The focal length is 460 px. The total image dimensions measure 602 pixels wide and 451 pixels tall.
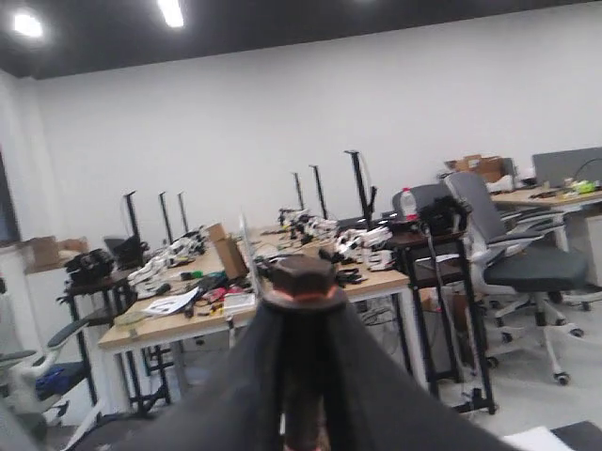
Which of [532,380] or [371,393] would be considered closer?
[371,393]

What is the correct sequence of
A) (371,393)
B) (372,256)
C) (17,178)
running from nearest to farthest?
(371,393) → (372,256) → (17,178)

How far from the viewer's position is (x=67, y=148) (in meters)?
4.979

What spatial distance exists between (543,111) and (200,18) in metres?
3.691

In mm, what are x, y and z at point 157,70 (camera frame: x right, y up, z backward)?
(-1555, 1440, -4979)

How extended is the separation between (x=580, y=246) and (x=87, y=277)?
3.302m

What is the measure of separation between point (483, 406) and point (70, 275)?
2.284 m

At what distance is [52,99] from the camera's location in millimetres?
4971

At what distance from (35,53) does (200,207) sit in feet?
7.652

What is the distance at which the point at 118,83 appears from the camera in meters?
4.974

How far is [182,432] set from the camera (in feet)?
0.205

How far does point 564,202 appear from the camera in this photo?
3.173m

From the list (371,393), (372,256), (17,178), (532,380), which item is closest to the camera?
(371,393)

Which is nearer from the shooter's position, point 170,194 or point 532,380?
point 532,380

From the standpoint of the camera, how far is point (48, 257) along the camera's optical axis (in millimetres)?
4530

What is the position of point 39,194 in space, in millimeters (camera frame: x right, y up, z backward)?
(-2727, 99, -4810)

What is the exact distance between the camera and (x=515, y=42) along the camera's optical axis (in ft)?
16.152

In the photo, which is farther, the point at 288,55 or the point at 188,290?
the point at 288,55

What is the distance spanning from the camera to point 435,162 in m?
5.014

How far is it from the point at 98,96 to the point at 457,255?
167.77 inches

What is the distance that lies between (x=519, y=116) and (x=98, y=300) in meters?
4.424

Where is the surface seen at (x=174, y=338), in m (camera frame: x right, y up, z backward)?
(-0.484, -0.510, -1.753)

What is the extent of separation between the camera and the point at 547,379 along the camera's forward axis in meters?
2.335
